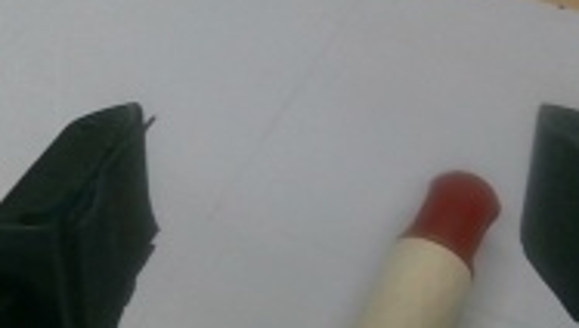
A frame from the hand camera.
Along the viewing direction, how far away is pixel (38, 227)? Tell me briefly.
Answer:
0.069 m from the camera.
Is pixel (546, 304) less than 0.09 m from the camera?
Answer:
no
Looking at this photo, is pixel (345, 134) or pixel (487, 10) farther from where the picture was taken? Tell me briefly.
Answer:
Farther: pixel (487, 10)
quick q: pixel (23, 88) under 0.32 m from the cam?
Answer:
yes
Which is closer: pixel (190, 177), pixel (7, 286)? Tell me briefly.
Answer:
That's pixel (7, 286).
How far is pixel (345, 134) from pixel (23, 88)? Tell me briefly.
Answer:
Approximately 0.125 m.
